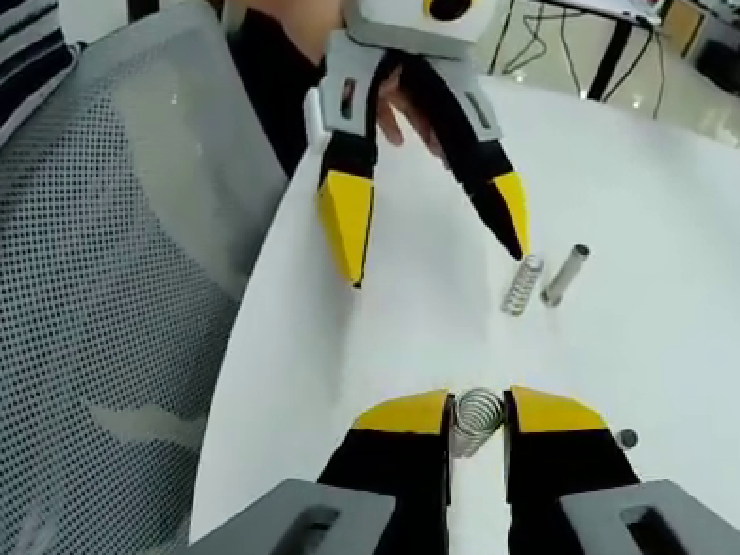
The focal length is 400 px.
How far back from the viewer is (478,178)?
0.20m

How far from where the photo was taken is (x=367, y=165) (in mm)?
174

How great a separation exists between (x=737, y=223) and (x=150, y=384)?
2.017 feet

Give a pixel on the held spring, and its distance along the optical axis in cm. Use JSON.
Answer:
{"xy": [480, 418], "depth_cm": 11.6}

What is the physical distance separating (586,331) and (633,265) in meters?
0.10

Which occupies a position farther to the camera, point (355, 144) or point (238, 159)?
point (238, 159)

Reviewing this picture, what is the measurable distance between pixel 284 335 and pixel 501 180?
161 mm

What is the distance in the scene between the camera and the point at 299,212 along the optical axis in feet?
1.03

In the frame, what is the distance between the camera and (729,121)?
223.9 cm

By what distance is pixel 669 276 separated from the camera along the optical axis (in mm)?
289

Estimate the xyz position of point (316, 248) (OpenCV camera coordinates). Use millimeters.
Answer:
(-40, -21, 295)

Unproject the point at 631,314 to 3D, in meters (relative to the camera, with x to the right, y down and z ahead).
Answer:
(0.201, 0.036, 0.265)

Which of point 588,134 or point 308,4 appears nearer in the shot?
point 308,4

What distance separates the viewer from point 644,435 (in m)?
0.21

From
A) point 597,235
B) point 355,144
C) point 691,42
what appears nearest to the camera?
point 355,144

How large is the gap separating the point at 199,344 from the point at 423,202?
8.27 inches

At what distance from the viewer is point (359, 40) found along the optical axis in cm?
18.4

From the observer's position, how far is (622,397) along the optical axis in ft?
0.74
